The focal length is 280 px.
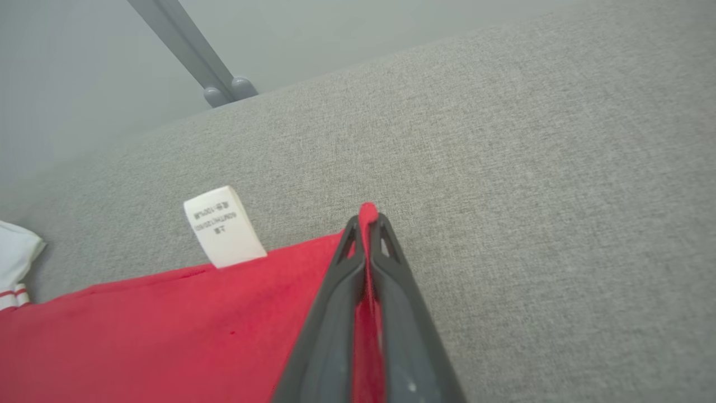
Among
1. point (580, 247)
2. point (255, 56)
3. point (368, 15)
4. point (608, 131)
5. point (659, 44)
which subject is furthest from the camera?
point (255, 56)

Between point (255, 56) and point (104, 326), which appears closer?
point (104, 326)

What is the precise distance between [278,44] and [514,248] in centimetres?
52.5

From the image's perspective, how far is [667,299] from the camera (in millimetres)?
107

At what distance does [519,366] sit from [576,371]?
2.1cm

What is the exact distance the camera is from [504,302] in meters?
0.121

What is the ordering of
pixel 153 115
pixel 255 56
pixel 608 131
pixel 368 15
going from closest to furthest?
pixel 608 131 → pixel 368 15 → pixel 255 56 → pixel 153 115

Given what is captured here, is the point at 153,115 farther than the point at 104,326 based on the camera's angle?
Yes

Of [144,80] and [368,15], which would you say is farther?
[144,80]

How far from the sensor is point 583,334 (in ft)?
0.355

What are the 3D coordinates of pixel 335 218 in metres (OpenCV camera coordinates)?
(-0.013, 0.010, 0.165)

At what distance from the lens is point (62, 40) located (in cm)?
45.7

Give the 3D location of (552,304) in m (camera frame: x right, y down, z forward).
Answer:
(0.083, 0.044, 0.116)

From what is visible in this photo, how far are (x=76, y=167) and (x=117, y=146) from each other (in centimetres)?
5.1

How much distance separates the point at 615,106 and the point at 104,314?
333 mm

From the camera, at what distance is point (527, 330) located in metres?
0.114

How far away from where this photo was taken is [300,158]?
0.657 feet

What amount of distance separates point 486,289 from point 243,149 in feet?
0.654

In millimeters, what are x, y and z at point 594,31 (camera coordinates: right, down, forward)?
(182, -130, 204)

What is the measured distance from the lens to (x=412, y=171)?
0.169 m

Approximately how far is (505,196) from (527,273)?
0.042 meters

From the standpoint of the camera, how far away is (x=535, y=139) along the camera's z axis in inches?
6.35

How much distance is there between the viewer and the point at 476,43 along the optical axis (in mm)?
231
